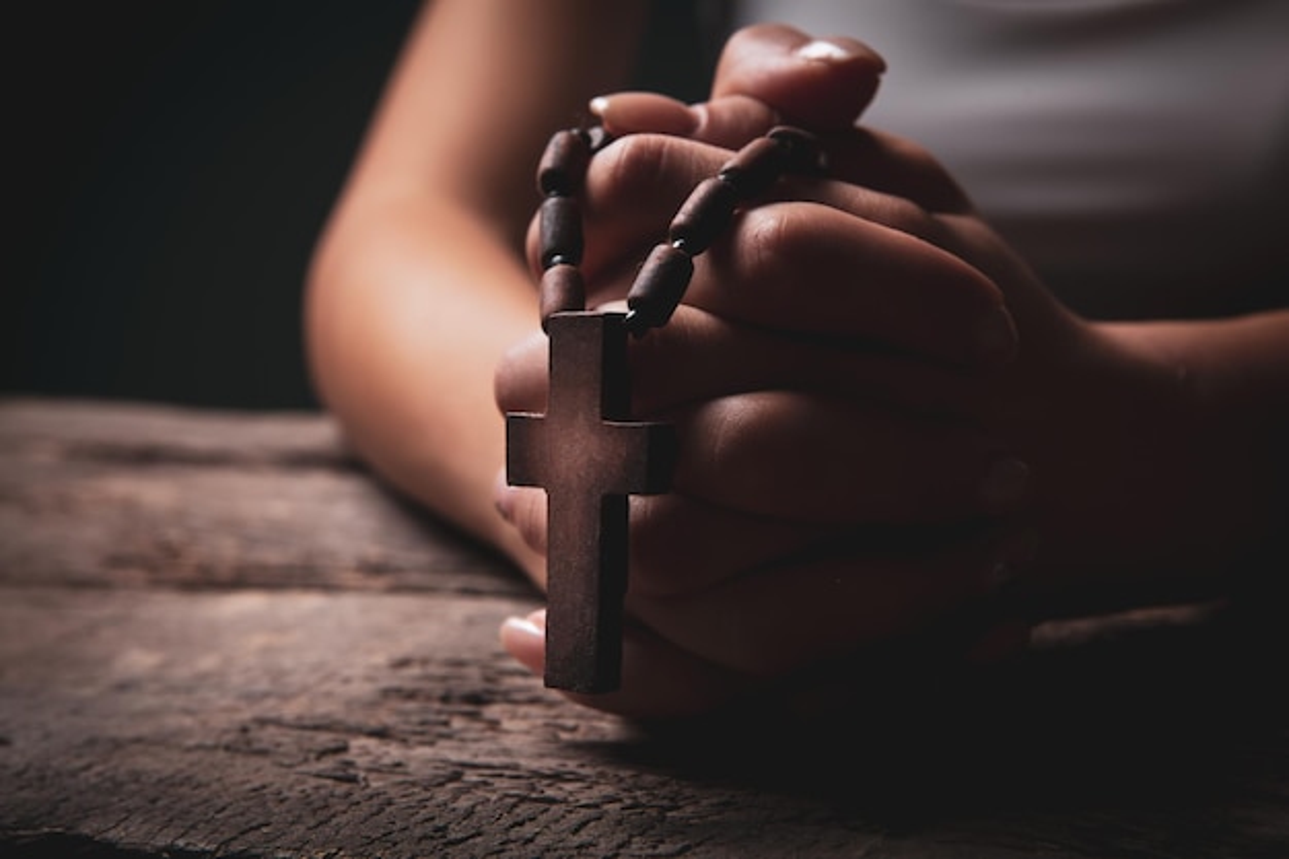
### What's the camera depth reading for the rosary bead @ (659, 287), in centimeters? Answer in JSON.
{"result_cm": 33.2}

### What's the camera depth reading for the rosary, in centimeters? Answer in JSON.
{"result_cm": 33.2}

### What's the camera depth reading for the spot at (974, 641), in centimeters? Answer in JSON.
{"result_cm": 36.6}

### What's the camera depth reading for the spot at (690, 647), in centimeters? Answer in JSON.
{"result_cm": 35.4}

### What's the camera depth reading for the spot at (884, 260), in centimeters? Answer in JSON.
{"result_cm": 33.5}

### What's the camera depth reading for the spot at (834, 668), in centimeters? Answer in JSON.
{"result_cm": 36.2}

